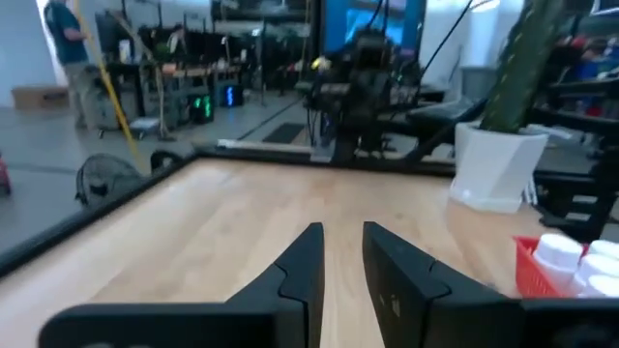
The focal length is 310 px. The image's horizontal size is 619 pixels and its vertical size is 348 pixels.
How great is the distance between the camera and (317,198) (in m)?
0.589

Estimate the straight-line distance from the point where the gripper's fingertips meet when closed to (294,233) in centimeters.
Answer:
37.1

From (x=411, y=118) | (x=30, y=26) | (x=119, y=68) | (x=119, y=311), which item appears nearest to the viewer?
(x=119, y=311)

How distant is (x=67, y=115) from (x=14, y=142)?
1640mm

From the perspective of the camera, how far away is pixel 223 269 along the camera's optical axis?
0.386 m

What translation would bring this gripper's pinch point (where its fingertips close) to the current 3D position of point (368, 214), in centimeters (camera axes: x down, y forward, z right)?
(4.5, 43.1, 8.6)

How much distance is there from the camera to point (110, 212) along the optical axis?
0.501m

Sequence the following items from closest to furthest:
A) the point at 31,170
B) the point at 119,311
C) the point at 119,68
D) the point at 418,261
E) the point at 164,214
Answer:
the point at 119,311 < the point at 418,261 < the point at 164,214 < the point at 31,170 < the point at 119,68

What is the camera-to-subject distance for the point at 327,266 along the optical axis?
40.0 centimetres

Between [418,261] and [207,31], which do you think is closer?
[418,261]

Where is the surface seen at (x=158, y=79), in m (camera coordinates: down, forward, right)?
(-1.336, 4.261, -2.109)

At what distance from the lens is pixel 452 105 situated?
1111mm

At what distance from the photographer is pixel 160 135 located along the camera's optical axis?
409.8 cm

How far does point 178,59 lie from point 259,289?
5070mm

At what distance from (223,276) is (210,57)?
17.346 ft

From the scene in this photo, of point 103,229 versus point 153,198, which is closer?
point 103,229

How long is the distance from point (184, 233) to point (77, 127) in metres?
5.040

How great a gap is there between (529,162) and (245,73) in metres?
5.281

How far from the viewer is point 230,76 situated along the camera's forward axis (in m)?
5.235

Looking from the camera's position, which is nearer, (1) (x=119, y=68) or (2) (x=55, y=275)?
(2) (x=55, y=275)

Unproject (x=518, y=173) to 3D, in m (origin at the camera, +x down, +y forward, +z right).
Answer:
(-0.006, 0.525, 0.350)

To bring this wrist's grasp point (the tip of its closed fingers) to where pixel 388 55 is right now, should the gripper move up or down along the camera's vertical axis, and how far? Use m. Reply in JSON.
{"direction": "up", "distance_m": 0.234}

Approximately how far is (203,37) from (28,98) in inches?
117.45

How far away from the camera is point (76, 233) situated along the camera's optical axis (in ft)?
1.442

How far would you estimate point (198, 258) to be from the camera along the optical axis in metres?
0.405

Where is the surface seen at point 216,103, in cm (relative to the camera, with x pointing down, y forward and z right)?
(-122.5, 522.3, -160.3)

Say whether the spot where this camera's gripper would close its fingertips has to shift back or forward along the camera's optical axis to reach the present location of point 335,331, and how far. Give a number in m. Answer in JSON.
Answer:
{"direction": "forward", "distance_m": 0.196}
